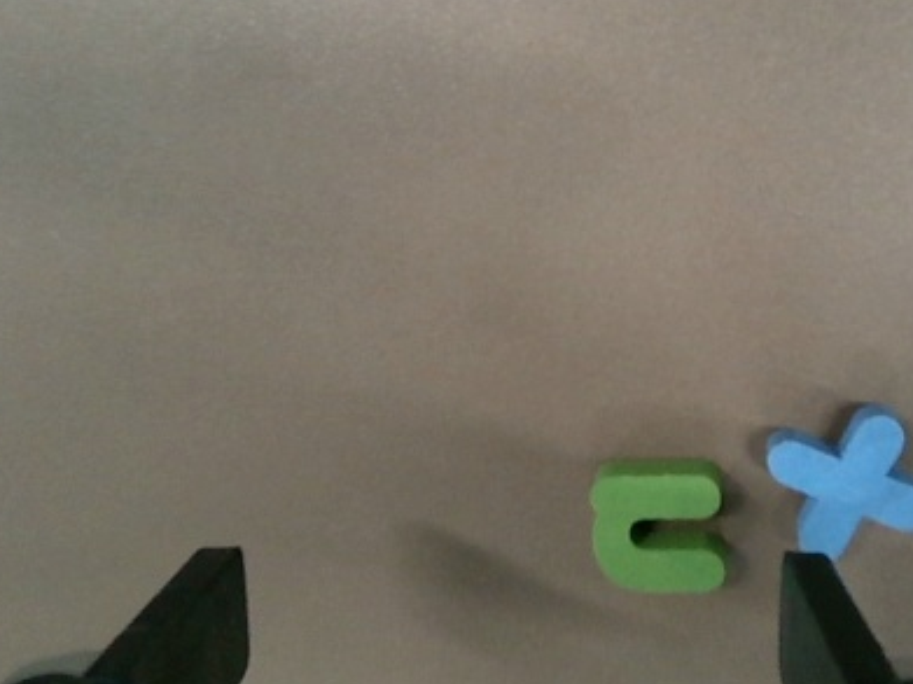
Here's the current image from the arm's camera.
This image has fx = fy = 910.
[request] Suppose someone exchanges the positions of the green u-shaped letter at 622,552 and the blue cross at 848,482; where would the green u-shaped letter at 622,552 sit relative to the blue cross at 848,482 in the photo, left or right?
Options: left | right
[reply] right
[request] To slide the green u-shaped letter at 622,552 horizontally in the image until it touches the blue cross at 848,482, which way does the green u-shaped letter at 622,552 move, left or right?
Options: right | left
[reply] right
